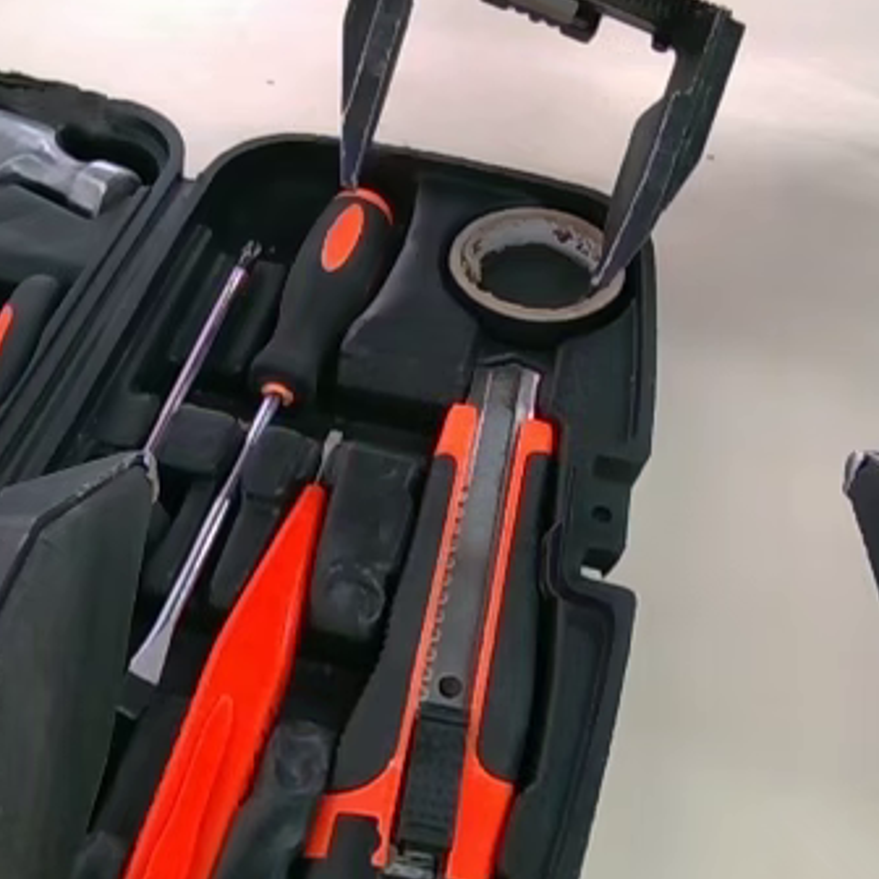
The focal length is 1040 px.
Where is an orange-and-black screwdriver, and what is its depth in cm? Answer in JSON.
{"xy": [412, 814], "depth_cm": 20.4}
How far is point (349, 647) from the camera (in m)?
0.236
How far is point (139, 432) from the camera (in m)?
0.259
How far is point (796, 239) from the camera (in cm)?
35.6
